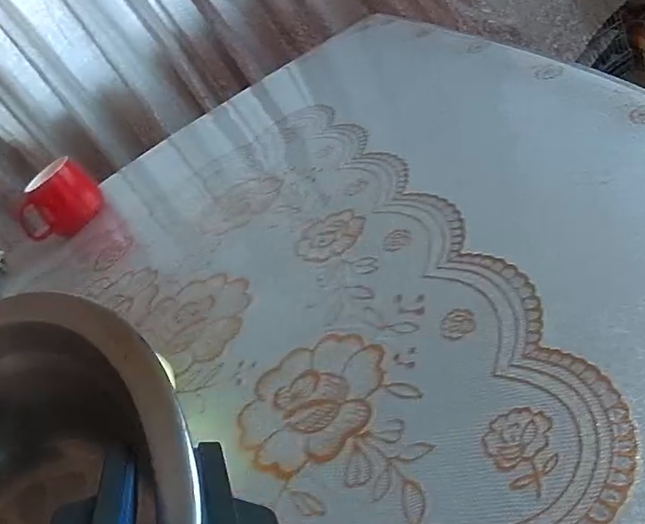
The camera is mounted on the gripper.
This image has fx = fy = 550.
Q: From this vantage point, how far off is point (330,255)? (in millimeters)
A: approximately 389 mm
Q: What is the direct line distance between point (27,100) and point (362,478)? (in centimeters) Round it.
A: approximately 182 cm
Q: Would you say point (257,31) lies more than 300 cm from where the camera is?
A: no
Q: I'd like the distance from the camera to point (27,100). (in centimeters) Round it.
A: approximately 161 cm
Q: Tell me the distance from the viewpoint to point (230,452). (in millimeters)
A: approximately 287 mm
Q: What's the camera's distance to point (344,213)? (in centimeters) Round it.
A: approximately 42 cm
